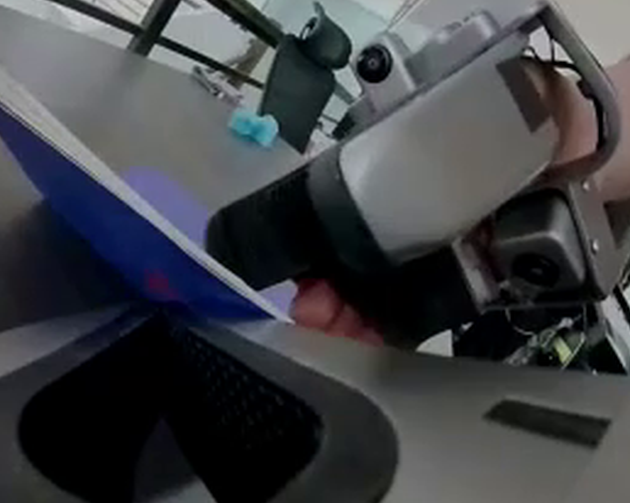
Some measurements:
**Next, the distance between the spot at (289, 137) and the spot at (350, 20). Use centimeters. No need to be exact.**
That's roughly 412 cm.

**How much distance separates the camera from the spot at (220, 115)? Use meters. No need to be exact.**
Maybe 0.71 m.

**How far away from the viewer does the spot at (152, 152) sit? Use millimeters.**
Estimated at 366 mm.

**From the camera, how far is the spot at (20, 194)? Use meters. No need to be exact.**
About 0.18 m.

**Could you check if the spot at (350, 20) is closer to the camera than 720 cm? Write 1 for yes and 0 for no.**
1

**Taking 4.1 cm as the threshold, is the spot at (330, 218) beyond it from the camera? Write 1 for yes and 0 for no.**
1

